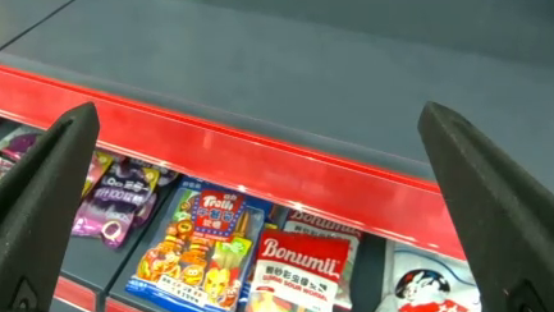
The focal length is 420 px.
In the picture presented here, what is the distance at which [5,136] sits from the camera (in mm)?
802

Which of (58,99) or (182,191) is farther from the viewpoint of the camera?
(182,191)

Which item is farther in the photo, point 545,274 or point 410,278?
point 410,278

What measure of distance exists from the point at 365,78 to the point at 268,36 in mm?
87

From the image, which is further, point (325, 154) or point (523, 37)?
point (523, 37)

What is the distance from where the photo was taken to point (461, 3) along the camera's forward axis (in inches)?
16.21

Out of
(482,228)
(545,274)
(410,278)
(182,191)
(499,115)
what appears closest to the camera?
(545,274)

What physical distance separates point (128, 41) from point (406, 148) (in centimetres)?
22.0

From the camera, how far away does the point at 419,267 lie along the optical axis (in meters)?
0.62

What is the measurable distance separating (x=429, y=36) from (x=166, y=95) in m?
0.23

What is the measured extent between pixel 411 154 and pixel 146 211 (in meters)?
0.55

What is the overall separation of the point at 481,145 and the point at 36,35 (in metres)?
0.34

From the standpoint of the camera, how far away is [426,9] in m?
0.40

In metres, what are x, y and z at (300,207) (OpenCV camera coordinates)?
(0.013, 0.032, 0.267)

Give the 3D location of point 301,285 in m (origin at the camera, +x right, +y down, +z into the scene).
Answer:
(0.030, 0.178, 0.601)

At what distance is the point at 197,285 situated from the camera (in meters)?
0.59

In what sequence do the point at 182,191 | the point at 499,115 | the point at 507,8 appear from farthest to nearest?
the point at 182,191
the point at 507,8
the point at 499,115

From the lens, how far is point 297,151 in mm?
254

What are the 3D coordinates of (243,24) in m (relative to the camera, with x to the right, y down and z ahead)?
(-0.029, -0.111, 0.352)

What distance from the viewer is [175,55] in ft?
1.01

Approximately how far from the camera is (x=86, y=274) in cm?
62.4

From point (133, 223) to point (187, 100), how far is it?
0.47 meters

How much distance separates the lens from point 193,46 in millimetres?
320
